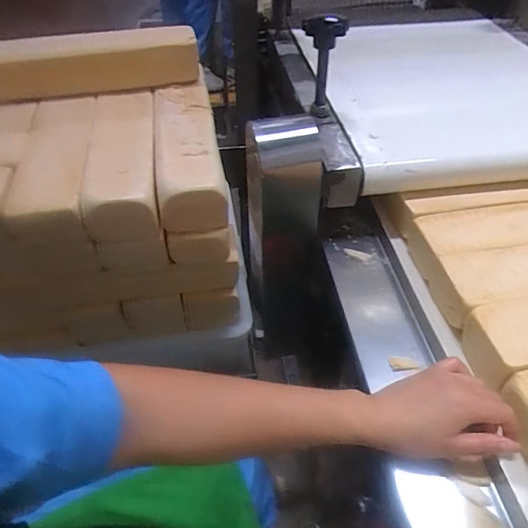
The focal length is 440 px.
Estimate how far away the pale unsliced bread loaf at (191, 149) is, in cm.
57.5
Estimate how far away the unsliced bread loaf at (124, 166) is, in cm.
57.2
